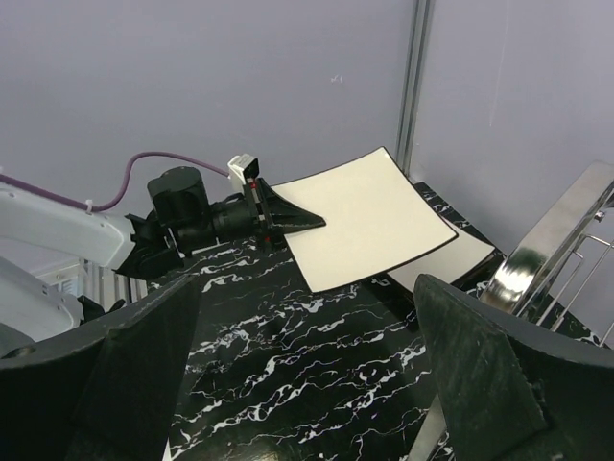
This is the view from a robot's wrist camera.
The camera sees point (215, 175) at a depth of 82.5 cm.
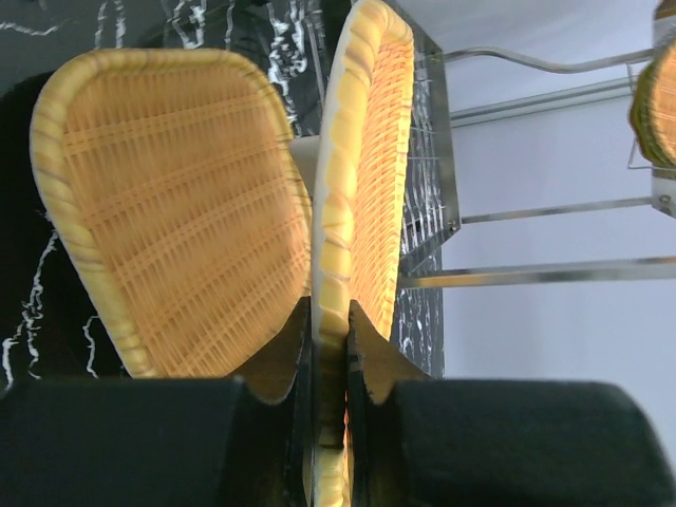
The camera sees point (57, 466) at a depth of 3.0 cm.
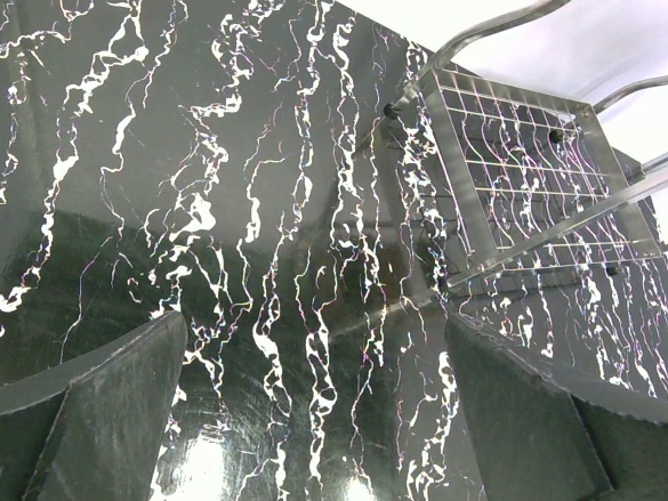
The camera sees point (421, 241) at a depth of 56.3 cm.
